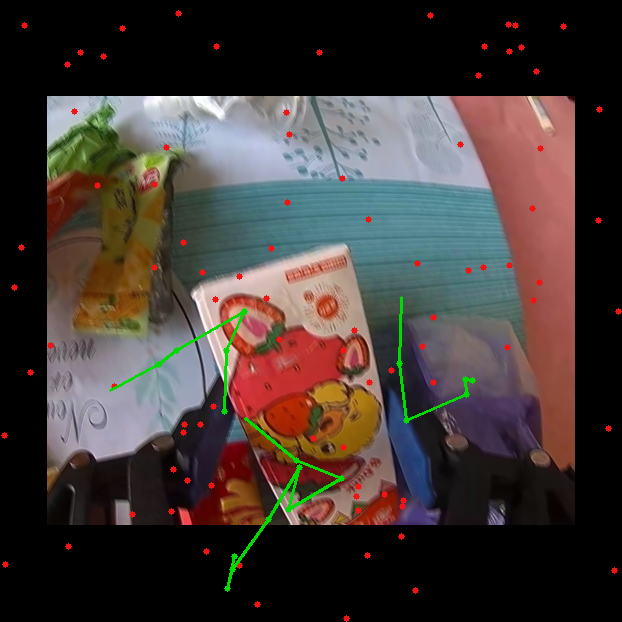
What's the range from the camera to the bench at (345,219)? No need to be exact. 7 in.
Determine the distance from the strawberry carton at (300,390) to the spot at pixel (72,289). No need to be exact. 6 in.
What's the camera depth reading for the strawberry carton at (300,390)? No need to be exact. 4 in.
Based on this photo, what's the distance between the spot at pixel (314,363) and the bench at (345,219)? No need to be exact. 4 in.
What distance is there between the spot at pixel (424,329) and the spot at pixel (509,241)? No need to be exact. 13 in.
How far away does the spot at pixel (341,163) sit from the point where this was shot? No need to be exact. 7 in.
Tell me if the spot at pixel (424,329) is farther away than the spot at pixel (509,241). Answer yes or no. No.
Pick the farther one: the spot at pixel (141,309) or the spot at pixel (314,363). The spot at pixel (141,309).
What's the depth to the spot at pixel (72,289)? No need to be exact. 6 in.
